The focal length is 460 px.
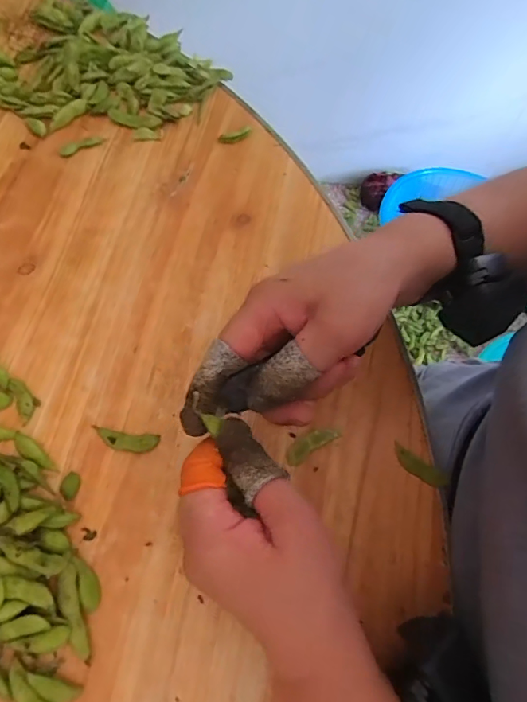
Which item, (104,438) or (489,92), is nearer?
(104,438)

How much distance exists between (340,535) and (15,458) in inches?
8.49

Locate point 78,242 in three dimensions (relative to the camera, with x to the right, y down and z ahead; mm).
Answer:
(-151, -89, 375)

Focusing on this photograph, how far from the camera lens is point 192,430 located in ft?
0.807

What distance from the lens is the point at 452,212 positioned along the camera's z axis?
0.933 feet

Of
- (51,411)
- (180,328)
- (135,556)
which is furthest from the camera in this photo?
(180,328)

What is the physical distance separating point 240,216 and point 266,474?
9.60 inches

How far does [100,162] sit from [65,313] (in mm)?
151

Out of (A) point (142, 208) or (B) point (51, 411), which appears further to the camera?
(A) point (142, 208)

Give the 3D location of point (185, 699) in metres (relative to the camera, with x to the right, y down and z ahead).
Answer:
(-0.044, 0.196, 0.259)

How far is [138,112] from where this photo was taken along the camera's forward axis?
0.435 metres

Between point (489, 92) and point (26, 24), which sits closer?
point (26, 24)

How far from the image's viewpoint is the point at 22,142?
41.3 centimetres

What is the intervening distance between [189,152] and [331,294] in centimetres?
26.2

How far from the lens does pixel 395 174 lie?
53.06 inches

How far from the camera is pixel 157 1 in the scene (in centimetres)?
112.4

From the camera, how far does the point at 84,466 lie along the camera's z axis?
0.999 feet

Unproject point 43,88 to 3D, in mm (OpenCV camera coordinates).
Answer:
(-210, -250, 438)

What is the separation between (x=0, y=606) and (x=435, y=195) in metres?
1.376

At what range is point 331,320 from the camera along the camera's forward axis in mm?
233

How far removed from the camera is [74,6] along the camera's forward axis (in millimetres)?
489

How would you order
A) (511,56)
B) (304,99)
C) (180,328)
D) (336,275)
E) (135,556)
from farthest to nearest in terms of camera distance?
(304,99) → (511,56) → (180,328) → (135,556) → (336,275)

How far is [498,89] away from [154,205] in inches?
46.01
